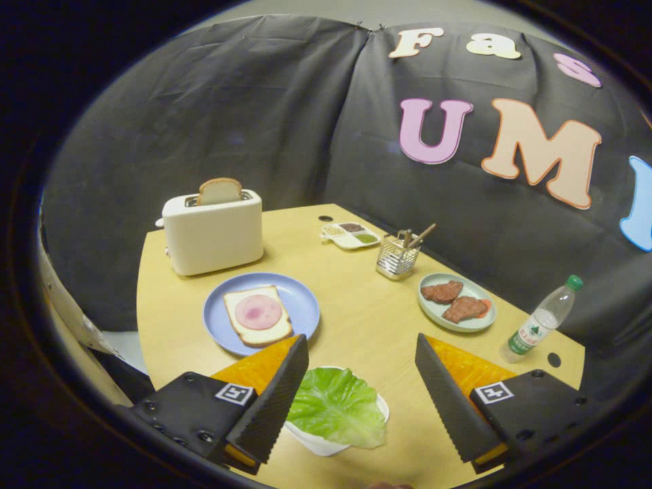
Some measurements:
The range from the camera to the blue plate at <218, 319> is 13 in.
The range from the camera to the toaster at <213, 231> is 17 in.
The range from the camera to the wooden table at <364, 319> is 16 in.
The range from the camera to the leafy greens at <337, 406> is 9 in.
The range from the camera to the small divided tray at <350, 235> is 27 in.
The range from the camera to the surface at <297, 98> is 31 in.
